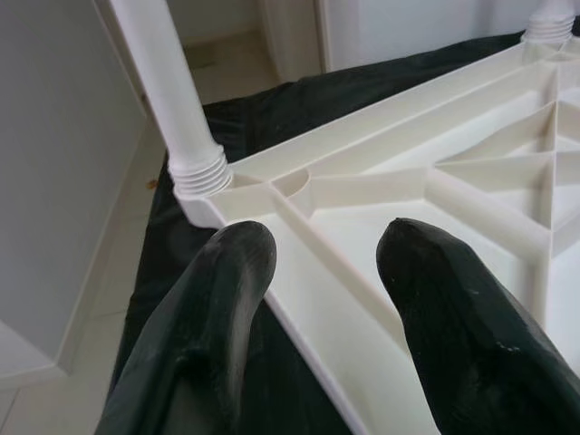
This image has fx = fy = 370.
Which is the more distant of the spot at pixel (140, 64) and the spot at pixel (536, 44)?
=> spot at pixel (536, 44)
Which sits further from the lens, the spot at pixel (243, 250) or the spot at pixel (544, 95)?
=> spot at pixel (544, 95)
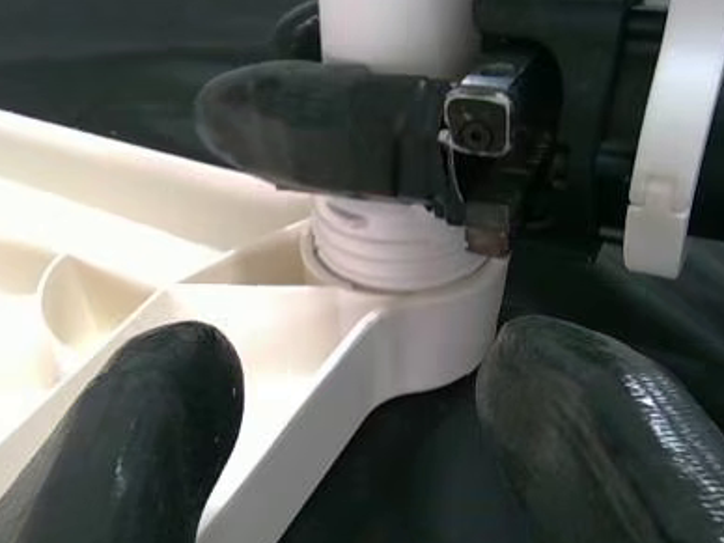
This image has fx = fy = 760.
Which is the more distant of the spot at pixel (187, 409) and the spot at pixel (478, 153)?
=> spot at pixel (478, 153)
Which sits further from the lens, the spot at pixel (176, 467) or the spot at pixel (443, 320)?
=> spot at pixel (443, 320)
